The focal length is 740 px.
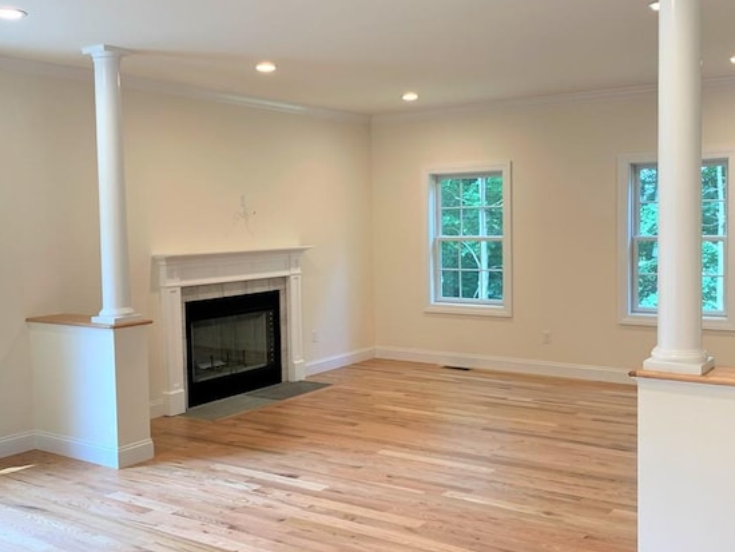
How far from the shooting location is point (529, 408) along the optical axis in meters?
5.74

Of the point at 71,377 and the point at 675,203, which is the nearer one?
the point at 675,203

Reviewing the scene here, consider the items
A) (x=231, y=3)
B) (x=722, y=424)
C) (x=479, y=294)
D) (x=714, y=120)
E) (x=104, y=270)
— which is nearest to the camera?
(x=722, y=424)

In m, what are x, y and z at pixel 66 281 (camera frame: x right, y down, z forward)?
(-2.06, 0.04, 5.10)

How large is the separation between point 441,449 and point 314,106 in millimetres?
3643

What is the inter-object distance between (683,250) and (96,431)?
3577 mm

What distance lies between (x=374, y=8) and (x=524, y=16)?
2.69 ft

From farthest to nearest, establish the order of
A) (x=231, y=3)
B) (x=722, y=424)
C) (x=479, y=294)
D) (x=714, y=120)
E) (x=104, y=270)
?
1. (x=479, y=294)
2. (x=714, y=120)
3. (x=104, y=270)
4. (x=231, y=3)
5. (x=722, y=424)

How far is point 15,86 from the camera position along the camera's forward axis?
15.7 ft

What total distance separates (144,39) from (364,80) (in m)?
1.88

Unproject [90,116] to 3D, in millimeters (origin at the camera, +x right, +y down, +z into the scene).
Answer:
(-1934, -1109, 5211)

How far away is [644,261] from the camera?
6.47 meters

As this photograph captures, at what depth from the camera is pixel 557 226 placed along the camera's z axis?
6779 mm

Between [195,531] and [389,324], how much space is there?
4.56 metres

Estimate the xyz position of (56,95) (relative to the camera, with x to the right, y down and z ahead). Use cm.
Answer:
(-209, -121, 502)

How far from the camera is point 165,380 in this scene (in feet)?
19.0

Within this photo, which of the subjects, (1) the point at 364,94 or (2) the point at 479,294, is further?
(2) the point at 479,294

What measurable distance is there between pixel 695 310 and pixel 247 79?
385 cm

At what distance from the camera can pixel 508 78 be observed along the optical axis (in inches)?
226

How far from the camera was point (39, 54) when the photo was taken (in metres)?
4.65

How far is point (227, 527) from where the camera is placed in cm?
358

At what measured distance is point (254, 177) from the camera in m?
6.54

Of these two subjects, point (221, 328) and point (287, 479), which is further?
point (221, 328)
